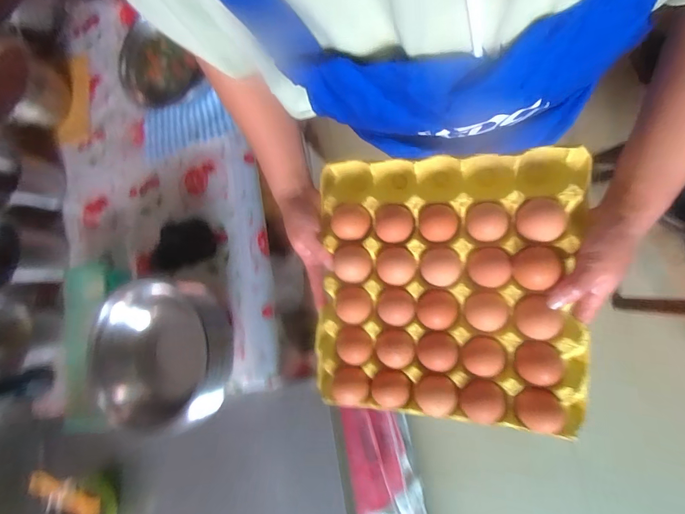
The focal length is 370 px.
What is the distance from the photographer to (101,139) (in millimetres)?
869

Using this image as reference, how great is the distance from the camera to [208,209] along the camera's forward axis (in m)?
0.745

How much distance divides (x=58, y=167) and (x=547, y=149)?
1.046m

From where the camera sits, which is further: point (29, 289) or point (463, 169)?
point (29, 289)

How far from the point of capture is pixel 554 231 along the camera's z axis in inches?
14.60

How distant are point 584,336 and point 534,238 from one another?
114 mm

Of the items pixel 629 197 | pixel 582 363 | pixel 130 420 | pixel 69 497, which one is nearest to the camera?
pixel 629 197

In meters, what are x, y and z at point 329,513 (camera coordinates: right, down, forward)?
(-0.022, 0.441, 0.643)

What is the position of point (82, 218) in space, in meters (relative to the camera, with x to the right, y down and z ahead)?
(-0.589, -0.086, 0.849)

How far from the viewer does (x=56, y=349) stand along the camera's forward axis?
0.818 m

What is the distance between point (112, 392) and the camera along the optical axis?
604 mm

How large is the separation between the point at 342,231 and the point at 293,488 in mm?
489

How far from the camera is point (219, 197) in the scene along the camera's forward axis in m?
0.732

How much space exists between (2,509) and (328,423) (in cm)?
64.2

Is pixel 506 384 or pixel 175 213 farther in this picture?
pixel 175 213

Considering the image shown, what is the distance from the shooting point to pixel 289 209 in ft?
1.554

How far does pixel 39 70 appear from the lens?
2.595 ft

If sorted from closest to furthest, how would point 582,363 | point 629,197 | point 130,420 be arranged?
point 629,197, point 582,363, point 130,420

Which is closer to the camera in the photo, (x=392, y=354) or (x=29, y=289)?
(x=392, y=354)

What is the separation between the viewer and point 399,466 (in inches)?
40.23

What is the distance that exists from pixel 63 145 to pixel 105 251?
0.297 metres

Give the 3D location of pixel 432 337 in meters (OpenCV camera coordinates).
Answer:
(0.103, 0.093, 0.428)

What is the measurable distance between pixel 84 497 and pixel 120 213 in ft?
1.917
